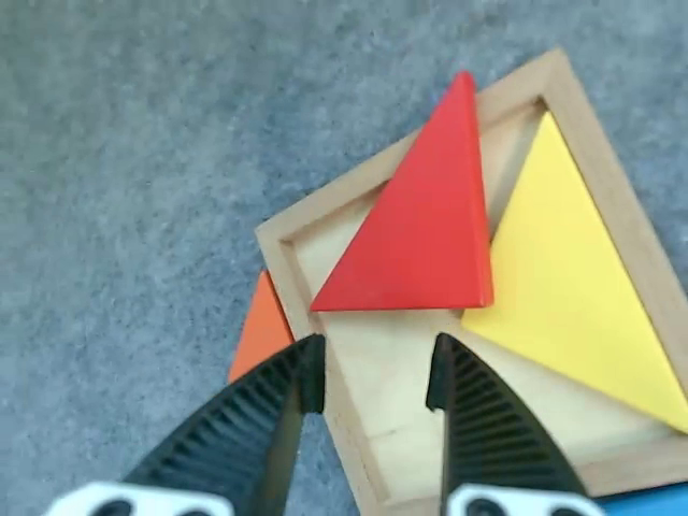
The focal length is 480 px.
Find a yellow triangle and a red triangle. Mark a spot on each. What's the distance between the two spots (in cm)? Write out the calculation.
Yellow triangle: at (570, 290), depth ≈ 14.2 cm
Red triangle: at (418, 235), depth ≈ 15.1 cm
Offset in the image plane ≈ 4.6 cm
Depth offset = 15.1 - 14.2 = 0.9 cm
Total distance = √(offset in the image plane² + depth offset²) = √(4.6² + 0.9²) = 4.7 cm
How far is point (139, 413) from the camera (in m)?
0.24
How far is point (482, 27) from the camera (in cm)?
15.4
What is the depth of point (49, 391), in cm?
27.7
